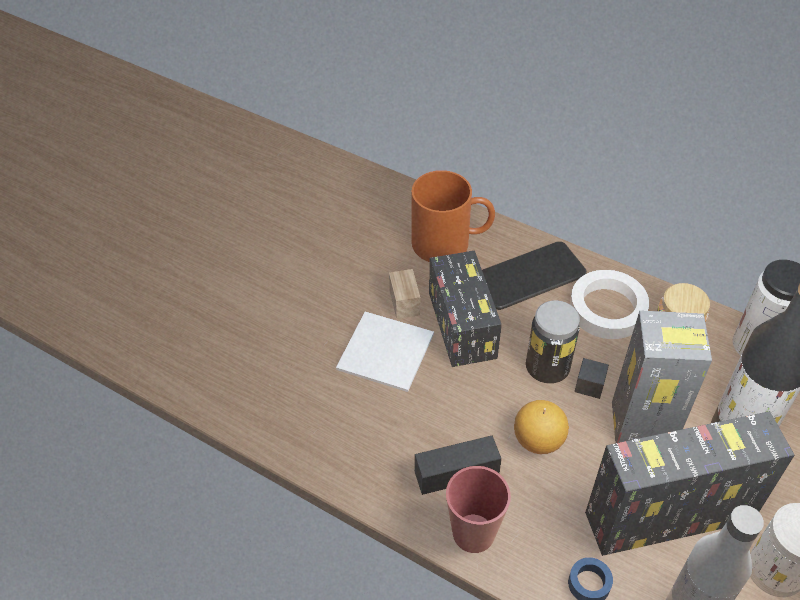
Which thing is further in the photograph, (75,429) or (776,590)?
(75,429)

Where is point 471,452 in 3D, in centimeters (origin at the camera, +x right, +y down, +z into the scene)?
(8.8, 18.8, 114.8)

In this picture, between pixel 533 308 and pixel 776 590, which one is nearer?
pixel 776 590

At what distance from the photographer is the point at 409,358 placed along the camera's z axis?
4.222ft

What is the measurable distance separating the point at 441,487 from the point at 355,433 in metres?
0.138

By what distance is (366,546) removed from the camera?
1846 millimetres

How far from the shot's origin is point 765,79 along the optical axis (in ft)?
9.125

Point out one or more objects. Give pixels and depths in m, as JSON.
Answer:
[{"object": "phone", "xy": [532, 274], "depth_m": 1.380}, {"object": "jar", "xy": [552, 341], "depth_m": 1.191}]

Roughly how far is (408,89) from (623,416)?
1.800 metres

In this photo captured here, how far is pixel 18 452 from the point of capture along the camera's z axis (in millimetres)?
1990

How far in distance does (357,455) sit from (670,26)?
7.393 ft

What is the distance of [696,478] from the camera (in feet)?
3.274

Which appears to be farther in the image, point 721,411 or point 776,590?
point 721,411

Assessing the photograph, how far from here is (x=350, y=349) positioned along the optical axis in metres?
1.298

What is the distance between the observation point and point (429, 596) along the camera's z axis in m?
1.780

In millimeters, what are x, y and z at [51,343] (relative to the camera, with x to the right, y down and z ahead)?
(-493, 62, 1317)

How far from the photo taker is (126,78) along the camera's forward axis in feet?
5.586

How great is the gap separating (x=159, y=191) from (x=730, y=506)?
0.979 meters
